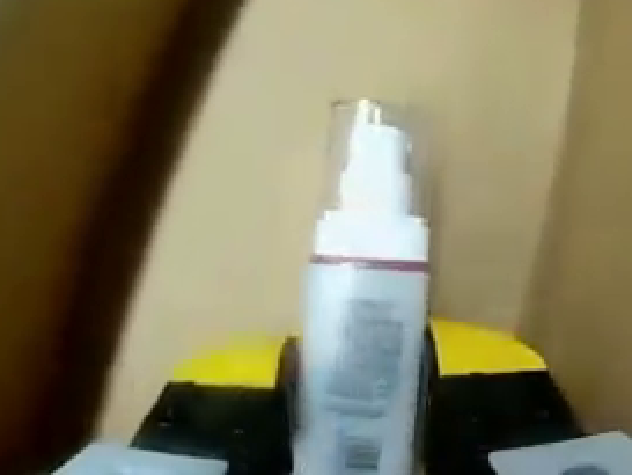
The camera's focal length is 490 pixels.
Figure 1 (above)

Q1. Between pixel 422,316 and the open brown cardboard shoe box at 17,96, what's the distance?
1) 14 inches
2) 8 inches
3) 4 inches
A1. 3

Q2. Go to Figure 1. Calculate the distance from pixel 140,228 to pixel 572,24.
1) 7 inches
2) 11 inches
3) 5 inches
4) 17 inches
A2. 1

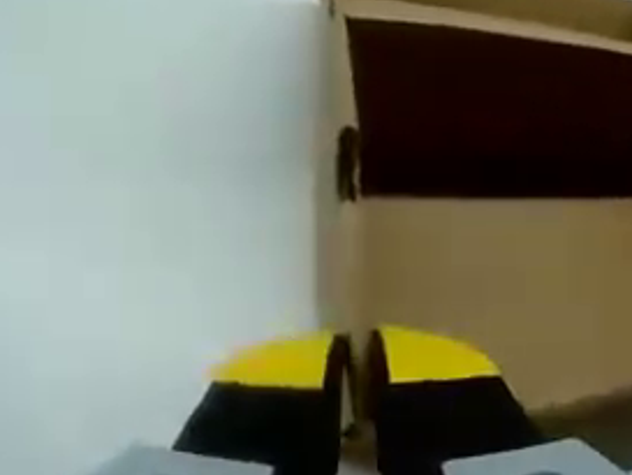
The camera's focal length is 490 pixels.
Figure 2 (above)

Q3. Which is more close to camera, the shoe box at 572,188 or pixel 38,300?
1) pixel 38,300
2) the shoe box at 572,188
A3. 1

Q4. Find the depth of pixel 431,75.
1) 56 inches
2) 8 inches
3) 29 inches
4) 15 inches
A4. 2

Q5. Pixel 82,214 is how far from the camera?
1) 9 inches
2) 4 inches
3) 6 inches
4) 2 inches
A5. 1

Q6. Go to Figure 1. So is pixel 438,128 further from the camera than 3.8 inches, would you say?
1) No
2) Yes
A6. 2

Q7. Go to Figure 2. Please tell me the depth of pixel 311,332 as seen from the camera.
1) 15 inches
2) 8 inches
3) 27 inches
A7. 2

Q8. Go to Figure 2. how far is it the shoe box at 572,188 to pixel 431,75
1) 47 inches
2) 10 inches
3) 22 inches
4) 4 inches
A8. 4

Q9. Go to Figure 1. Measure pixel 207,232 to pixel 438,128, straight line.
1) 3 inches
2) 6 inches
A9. 1

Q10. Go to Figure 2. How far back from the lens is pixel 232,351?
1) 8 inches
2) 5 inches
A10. 1

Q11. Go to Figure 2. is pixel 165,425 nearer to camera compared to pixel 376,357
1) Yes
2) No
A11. 2

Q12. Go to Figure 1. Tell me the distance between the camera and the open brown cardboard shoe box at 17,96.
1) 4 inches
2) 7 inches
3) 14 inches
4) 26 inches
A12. 1

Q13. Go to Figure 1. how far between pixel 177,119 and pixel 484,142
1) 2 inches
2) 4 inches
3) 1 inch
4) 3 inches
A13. 2

